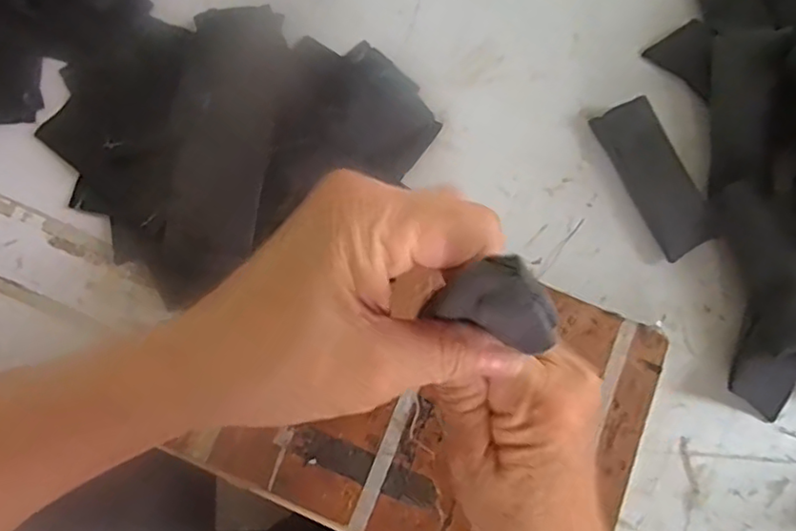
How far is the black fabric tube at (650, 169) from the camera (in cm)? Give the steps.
Edge pixels: (612, 107), (696, 248)
Actual span ≈ 10.5 cm
Apparent span = √((696 − 612)² + (248 − 107)²) = 164 px
Focal length ≈ 610 px
Distance = focal length × actual span / apparent span = 610 × 10.5 / 164 = 39.1 cm
